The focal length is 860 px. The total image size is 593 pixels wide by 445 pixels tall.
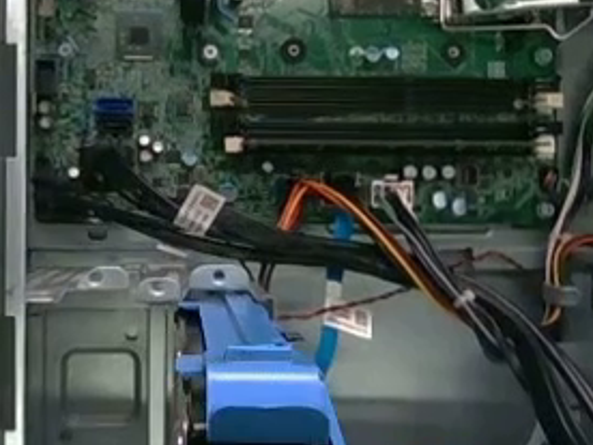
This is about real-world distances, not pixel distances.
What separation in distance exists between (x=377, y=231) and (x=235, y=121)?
81mm

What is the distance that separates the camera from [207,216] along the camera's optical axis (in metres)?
0.321

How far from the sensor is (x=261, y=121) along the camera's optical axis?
1.260 feet

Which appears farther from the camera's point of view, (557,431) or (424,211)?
(424,211)

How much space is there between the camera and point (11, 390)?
0.231m

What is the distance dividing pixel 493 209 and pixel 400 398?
0.101 m

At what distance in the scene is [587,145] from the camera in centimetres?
41.3

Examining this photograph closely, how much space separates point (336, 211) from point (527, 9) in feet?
0.427

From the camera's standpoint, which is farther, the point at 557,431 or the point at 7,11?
the point at 557,431

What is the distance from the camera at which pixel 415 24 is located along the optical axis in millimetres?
403

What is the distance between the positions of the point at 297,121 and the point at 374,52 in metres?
0.049

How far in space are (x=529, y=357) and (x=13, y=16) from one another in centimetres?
22.5

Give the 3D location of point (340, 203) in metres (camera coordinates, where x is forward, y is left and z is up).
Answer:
(0.357, -0.017, 0.008)

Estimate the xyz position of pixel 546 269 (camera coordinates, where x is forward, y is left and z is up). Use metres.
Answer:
(0.400, -0.111, -0.021)

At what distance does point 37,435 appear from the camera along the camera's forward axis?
391 mm

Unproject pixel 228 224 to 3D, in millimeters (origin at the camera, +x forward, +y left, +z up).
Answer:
(323, 26, -1)

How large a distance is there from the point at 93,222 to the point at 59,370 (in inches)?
2.88

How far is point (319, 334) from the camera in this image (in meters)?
0.350

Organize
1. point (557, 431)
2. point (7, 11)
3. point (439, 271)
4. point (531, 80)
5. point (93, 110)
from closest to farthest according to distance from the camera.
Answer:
point (7, 11), point (557, 431), point (439, 271), point (93, 110), point (531, 80)

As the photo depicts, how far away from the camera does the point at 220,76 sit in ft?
1.223

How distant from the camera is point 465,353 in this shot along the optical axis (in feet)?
1.403

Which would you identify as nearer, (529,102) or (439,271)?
(439,271)

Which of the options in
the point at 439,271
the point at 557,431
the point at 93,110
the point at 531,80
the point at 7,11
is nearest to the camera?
the point at 7,11
